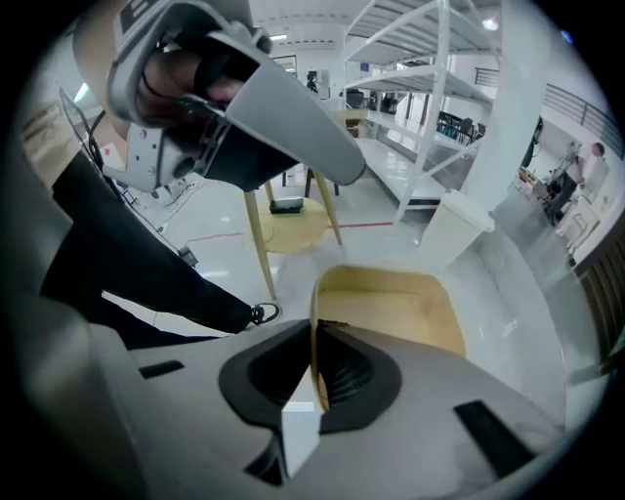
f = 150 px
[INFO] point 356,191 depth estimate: 134.6 cm
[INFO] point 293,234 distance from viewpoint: 64.0 cm
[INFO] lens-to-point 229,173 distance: 10.2 cm
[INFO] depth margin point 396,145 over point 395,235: 71.0 cm
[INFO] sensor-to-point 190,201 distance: 153.1 cm
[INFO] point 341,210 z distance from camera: 117.9 cm
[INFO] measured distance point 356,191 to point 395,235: 60.8 cm
